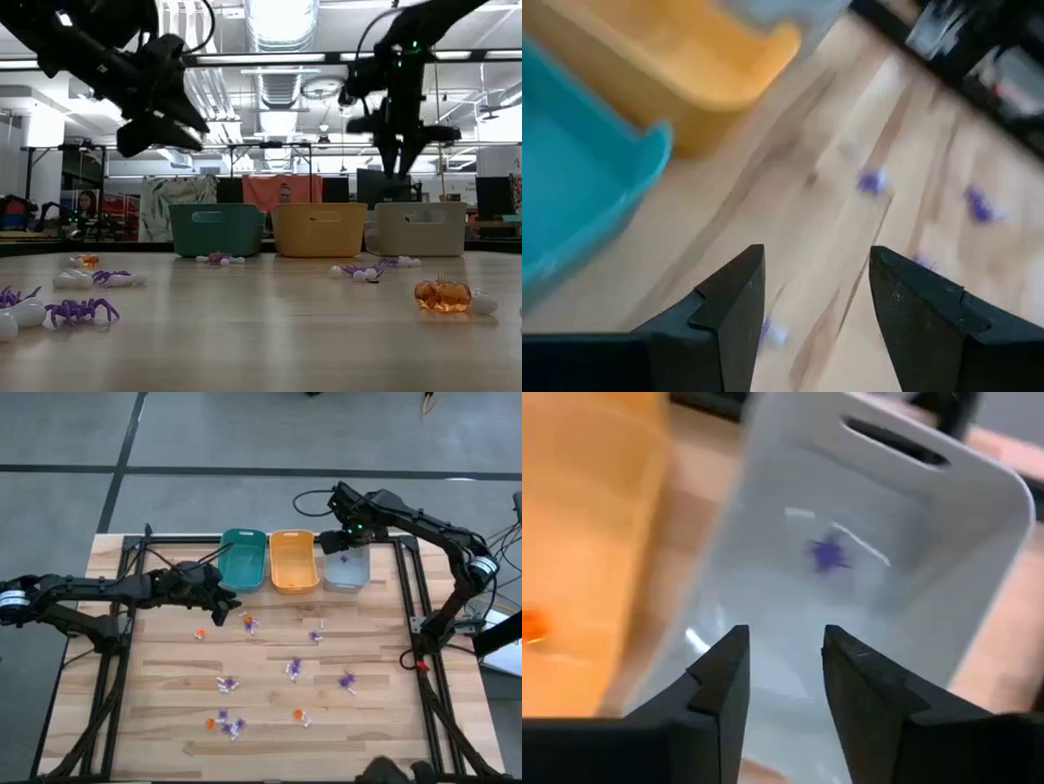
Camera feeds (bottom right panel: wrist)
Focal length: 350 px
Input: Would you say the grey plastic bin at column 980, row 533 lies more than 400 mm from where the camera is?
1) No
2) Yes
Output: 1
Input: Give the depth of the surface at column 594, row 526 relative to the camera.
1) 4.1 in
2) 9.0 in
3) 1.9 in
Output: 2
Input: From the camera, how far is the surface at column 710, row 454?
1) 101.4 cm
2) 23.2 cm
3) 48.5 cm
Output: 2
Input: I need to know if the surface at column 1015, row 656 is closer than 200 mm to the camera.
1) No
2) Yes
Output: 1
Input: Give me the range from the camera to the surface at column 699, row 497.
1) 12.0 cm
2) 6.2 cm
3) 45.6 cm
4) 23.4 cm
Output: 4
